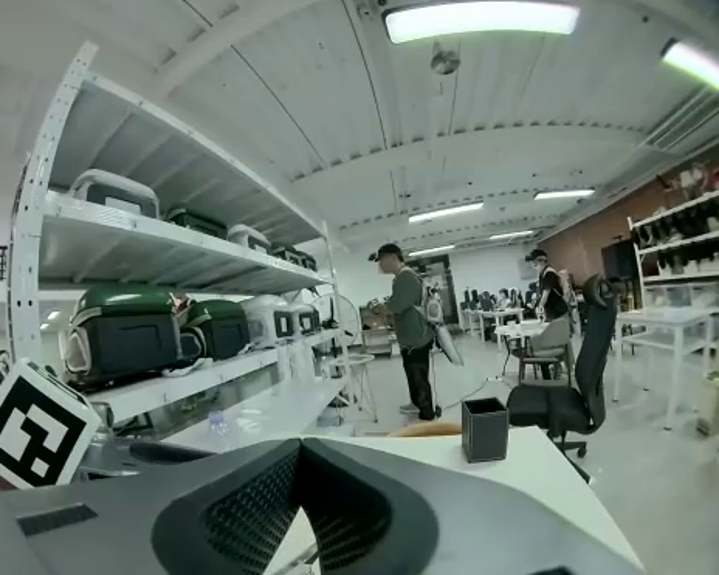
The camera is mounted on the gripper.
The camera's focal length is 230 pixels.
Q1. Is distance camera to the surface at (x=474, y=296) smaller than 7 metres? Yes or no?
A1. Yes

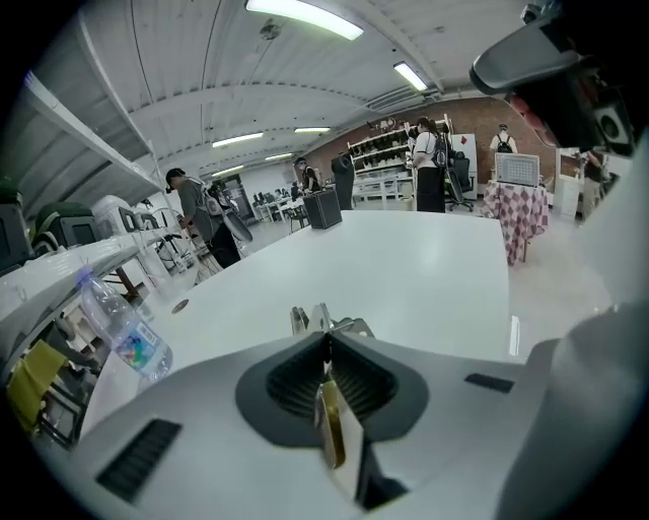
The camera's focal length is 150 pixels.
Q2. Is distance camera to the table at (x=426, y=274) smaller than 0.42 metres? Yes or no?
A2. Yes

